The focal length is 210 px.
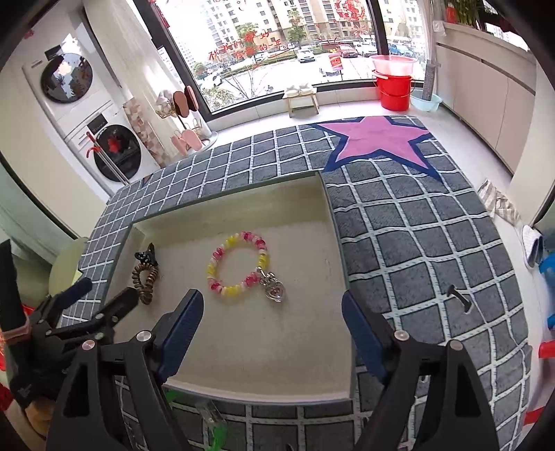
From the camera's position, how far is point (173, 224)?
0.276m

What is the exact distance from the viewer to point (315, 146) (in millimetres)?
303

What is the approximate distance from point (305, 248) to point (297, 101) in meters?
1.742

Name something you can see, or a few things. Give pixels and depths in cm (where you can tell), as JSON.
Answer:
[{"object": "small black hairpin", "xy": [460, 298]}, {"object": "black clip", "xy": [147, 256], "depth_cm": 24.9}, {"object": "shallow cream tray", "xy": [278, 354], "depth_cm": 15.7}, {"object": "silver charm", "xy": [274, 288], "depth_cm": 18.5}, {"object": "brown spiral hair tie", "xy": [145, 279]}, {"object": "pink star", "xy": [378, 138], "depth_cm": 27.6}]

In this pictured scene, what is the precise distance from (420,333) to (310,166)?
0.242 meters

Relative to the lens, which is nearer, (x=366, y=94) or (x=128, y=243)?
(x=128, y=243)

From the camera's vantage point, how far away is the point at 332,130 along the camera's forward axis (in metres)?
0.319

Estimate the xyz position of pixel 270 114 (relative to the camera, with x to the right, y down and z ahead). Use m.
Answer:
(-0.009, -1.131, 1.739)

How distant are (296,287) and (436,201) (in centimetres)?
18.7

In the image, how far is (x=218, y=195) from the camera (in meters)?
0.250

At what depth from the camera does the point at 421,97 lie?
3.919ft

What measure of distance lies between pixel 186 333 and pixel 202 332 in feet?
0.379

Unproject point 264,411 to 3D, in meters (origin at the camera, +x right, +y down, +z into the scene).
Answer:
(-0.006, 0.141, 0.130)

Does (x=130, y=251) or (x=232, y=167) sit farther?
(x=232, y=167)

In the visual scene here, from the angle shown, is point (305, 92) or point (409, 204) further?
point (305, 92)

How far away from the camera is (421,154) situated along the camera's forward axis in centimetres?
23.6

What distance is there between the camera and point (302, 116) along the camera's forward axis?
5.129ft

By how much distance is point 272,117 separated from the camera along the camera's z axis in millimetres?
1726
